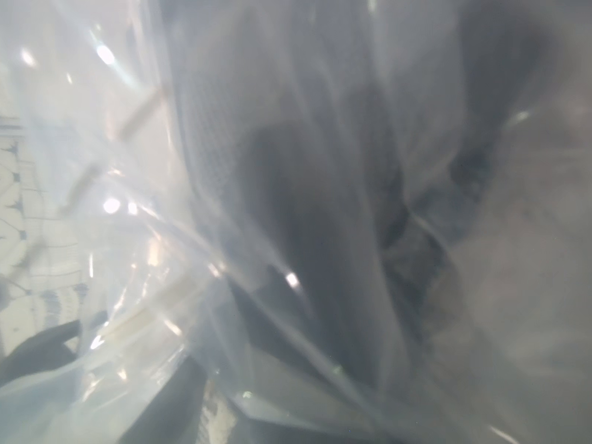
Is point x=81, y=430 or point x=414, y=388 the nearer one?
Point x=414, y=388

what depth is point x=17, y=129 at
48.8 cm

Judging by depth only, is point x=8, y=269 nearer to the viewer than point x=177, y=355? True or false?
False

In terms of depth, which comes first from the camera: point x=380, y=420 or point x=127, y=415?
Point x=127, y=415

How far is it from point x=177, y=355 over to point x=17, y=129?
73.8 cm

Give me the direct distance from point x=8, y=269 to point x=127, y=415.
68.4 cm

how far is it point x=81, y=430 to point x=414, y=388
26.5 cm

